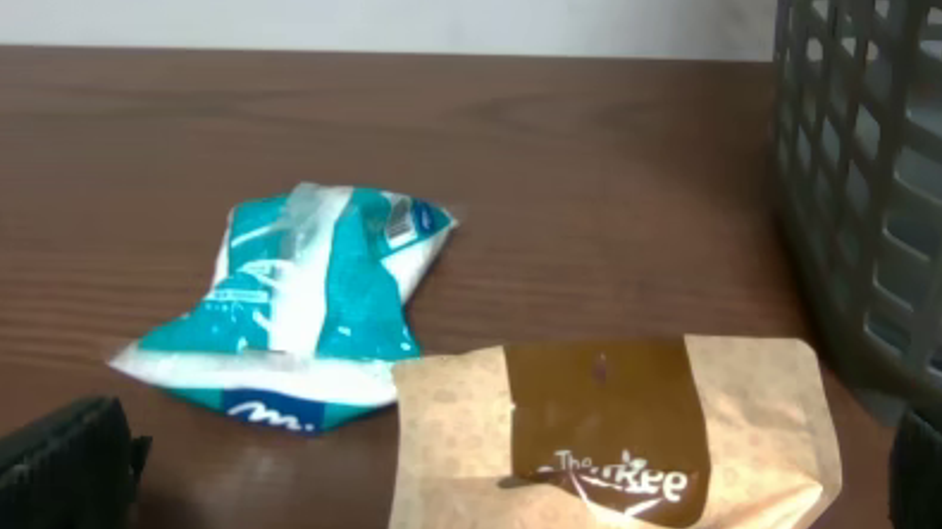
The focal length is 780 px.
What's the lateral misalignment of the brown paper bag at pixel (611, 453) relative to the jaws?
Roughly 1.6 inches right for the brown paper bag.
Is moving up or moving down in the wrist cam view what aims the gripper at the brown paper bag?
Go down to aim at the brown paper bag.
